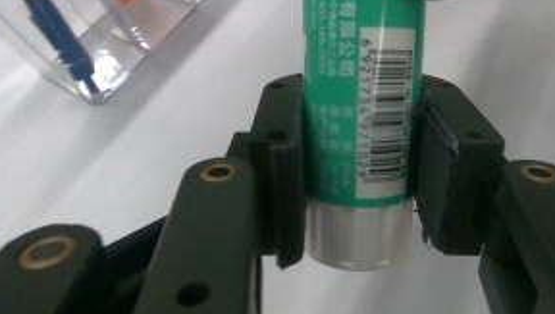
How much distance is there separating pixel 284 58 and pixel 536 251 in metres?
0.180

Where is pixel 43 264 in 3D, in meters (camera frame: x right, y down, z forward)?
(-0.030, 0.014, 0.059)

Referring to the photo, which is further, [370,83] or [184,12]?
[184,12]

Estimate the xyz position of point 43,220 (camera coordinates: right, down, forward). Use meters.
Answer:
(-0.107, 0.029, 0.207)

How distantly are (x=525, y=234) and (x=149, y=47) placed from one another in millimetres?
227

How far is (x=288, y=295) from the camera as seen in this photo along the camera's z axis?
0.520 ft

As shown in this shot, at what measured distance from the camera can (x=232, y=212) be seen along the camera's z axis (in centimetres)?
6.6

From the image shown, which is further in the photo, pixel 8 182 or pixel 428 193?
pixel 8 182

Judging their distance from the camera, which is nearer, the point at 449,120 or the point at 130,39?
the point at 449,120

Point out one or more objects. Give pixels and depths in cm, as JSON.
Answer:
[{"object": "green glue stick", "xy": [357, 64], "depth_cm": 8.3}]

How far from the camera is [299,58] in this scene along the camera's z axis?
0.721 ft

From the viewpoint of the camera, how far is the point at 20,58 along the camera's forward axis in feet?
0.914

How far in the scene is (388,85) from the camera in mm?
85

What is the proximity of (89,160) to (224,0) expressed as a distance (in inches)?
4.78

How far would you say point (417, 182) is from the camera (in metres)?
0.096

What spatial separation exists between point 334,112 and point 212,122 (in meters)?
0.131

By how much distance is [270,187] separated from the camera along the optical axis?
0.080m

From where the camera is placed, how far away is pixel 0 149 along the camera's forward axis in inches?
9.42
